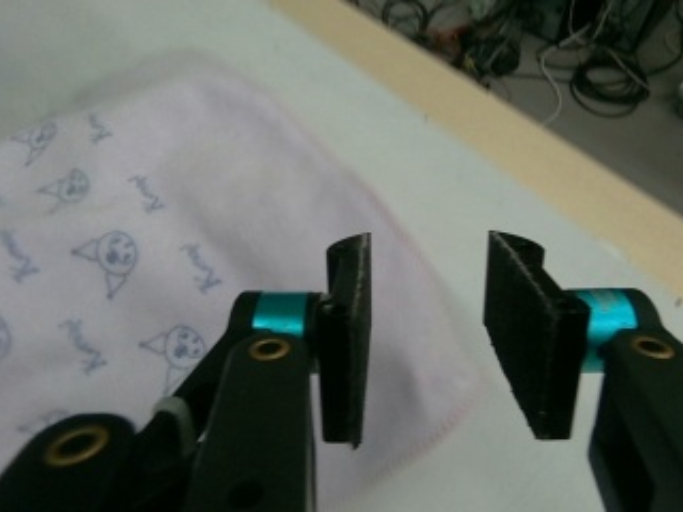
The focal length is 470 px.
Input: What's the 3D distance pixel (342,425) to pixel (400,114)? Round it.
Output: ~29 cm
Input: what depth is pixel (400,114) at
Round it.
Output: ~33 cm
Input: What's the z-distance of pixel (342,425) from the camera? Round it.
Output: ~8 cm
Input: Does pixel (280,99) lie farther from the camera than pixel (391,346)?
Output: yes
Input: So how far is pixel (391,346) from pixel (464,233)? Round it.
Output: ~9 cm
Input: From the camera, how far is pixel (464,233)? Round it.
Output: ~28 cm
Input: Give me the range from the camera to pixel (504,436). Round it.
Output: ~21 cm
